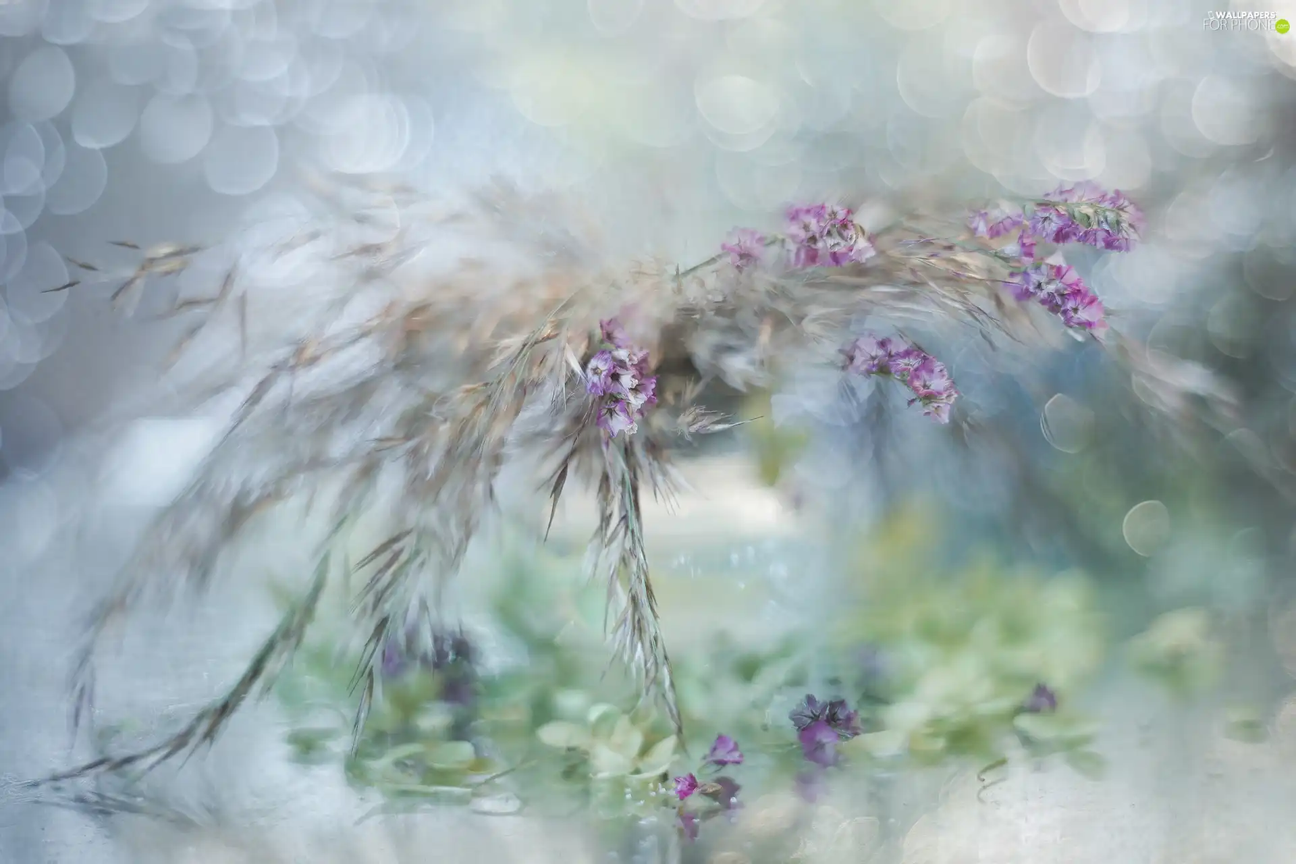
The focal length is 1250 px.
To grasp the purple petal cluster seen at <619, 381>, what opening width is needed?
The true width of the purple petal cluster seen at <619, 381> is 0.020 m.
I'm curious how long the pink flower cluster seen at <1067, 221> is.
Measured along its longest side, the pink flower cluster seen at <1067, 221> is about 0.051 m.
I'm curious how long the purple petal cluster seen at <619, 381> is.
Judging from the image, the purple petal cluster seen at <619, 381> is about 0.032 m long.
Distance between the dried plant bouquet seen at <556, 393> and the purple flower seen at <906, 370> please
Straight-line distance, the dried plant bouquet seen at <556, 393> to the purple flower seen at <906, 370>: 0.101 m.
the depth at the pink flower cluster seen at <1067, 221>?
The pink flower cluster seen at <1067, 221> lies at roughly 0.368 m from the camera.
